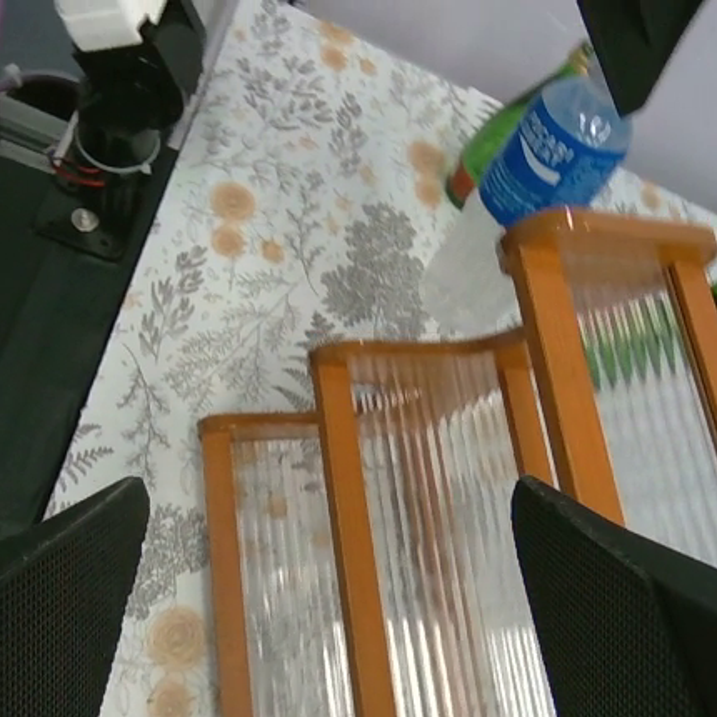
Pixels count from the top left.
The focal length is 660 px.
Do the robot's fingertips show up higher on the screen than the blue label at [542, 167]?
No.

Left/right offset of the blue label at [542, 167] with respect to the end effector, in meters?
0.118 meters right.

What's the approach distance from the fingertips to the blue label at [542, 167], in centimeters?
25.9 centimeters.

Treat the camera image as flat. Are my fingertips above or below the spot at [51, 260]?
Below.

